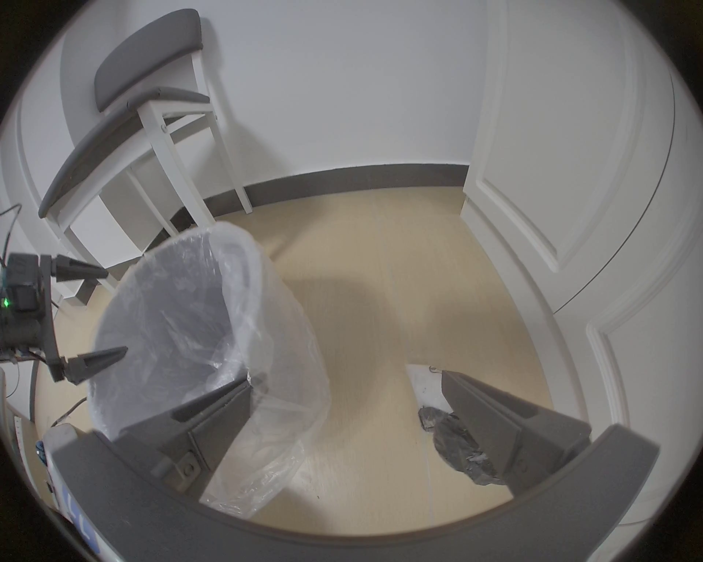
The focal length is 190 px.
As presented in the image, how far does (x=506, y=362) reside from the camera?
0.890ft

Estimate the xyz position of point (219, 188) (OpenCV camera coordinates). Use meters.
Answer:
(-0.507, -0.355, 0.589)

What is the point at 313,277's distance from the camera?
432 mm

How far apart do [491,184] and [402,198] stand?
31.4cm

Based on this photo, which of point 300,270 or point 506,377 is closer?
point 506,377

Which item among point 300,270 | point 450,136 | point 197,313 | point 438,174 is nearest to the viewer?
point 197,313

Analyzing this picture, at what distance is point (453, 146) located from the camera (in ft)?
1.75

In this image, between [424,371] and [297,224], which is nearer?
[424,371]

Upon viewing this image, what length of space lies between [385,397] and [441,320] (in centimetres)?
17.5

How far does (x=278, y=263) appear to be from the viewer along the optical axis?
0.47 metres

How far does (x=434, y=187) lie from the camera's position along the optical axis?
0.66m

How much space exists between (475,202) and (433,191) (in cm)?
25.2

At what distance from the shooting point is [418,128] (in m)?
0.49

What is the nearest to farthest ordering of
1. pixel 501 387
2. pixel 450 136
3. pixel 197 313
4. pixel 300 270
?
pixel 197 313
pixel 501 387
pixel 300 270
pixel 450 136

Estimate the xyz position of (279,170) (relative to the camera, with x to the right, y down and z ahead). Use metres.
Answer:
(-0.252, -0.390, 0.581)

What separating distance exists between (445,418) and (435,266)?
1.092 feet

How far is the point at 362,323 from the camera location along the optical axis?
0.35 metres

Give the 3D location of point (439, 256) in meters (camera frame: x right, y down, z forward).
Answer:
(0.217, -0.062, 0.439)

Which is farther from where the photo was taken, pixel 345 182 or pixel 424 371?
pixel 345 182

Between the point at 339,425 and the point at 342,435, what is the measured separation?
1.7 cm

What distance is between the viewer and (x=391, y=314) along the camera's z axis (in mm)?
359

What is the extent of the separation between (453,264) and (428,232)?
0.13 meters

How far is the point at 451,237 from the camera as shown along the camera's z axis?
1.568 feet
